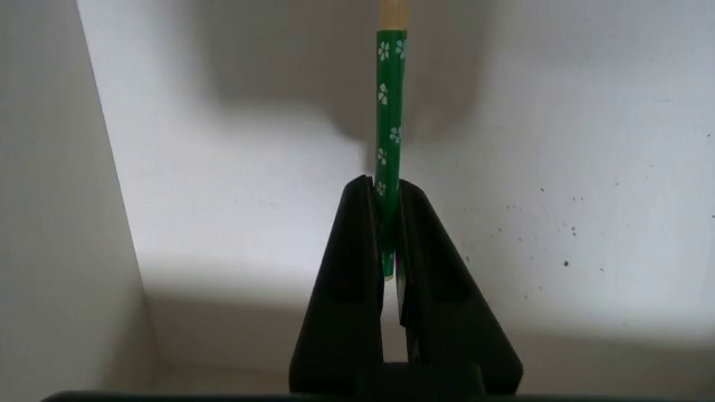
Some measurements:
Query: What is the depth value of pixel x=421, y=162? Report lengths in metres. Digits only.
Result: 0.15
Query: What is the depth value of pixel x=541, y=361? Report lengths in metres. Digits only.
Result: 0.21
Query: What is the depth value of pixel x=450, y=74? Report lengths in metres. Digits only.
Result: 0.13
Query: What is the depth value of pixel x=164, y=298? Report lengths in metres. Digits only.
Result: 0.19
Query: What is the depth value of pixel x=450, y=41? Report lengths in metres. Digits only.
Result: 0.12
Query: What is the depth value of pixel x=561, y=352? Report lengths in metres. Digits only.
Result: 0.21
